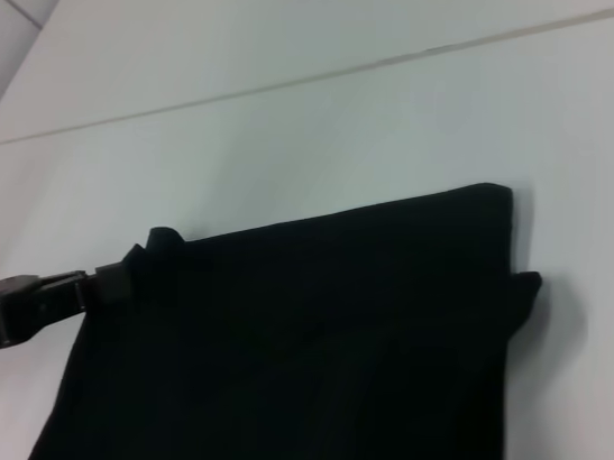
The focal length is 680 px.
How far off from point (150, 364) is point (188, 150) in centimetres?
17.8

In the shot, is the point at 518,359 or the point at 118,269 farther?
the point at 118,269

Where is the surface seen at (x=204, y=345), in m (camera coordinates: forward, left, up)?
(0.368, 0.055, -0.062)

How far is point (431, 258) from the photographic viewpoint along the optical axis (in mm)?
311

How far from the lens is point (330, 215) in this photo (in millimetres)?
372

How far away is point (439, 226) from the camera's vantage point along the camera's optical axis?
1.053 feet

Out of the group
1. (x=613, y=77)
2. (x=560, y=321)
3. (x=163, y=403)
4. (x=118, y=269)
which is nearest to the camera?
(x=560, y=321)

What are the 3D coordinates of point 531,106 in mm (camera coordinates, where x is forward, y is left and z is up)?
(331, -109, 60)

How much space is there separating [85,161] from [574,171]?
431 millimetres

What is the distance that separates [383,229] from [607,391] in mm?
132

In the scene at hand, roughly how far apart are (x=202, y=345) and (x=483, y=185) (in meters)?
0.169

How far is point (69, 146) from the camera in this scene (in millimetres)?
635

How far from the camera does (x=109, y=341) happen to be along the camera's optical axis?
1.380 feet

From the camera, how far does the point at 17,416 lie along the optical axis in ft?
1.501

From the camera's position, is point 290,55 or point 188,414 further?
point 290,55

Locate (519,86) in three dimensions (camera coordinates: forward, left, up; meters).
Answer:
(0.342, -0.106, 0.072)

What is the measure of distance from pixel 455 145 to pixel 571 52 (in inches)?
2.77

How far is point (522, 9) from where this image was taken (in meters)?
0.369

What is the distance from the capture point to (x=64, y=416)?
1.329 feet

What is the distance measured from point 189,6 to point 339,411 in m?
0.468

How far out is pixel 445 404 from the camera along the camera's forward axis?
267 millimetres

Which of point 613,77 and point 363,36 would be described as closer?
point 613,77

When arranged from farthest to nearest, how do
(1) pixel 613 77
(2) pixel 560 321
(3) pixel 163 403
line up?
1. (3) pixel 163 403
2. (1) pixel 613 77
3. (2) pixel 560 321
